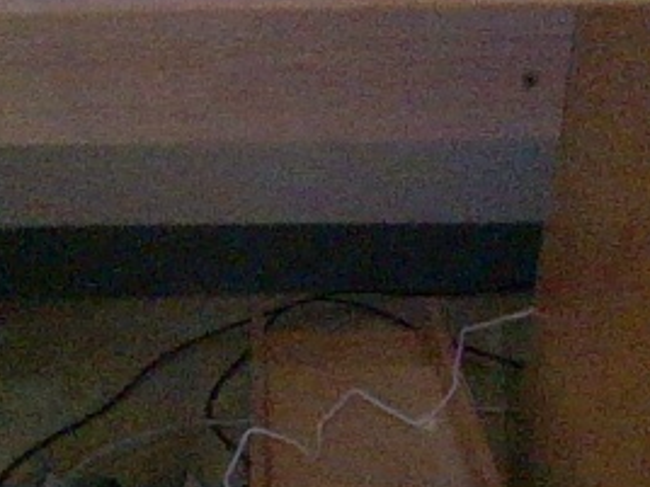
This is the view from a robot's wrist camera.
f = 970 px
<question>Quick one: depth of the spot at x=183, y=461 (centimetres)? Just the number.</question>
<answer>115.3</answer>
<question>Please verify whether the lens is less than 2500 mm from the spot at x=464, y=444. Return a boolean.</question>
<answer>True</answer>
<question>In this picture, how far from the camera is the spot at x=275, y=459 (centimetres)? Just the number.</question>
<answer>107.3</answer>
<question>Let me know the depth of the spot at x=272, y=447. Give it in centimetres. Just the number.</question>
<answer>108.9</answer>
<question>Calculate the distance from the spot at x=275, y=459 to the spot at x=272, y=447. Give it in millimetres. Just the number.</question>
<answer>20</answer>
